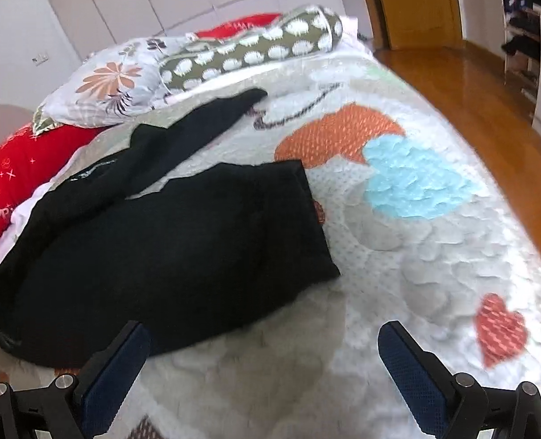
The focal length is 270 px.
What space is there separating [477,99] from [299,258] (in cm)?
177.1

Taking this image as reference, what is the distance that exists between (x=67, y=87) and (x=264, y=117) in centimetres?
65.7

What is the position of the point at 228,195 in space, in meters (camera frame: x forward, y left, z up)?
(0.212, 0.032, 0.019)

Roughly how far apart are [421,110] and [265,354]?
0.284 metres

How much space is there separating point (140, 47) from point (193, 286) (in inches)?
31.89

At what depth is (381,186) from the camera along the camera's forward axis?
18.0cm

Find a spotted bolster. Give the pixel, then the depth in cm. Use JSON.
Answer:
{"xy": [248, 48], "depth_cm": 48.4}

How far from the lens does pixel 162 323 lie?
15.5 cm

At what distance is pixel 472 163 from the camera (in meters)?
0.194

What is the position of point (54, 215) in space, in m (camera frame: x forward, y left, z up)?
(0.289, 0.295, 0.013)

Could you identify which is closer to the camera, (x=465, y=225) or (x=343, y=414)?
(x=343, y=414)

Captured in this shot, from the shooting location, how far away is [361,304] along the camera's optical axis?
0.135 m

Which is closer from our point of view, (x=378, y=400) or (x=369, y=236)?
(x=378, y=400)

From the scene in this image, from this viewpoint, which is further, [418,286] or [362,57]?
[362,57]

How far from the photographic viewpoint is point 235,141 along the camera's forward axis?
0.289 m

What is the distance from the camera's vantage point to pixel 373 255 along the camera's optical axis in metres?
0.151

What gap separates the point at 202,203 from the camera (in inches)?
8.68

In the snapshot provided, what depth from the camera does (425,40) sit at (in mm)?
1847

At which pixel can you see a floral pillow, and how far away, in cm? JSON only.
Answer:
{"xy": [110, 79], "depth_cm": 56.6}
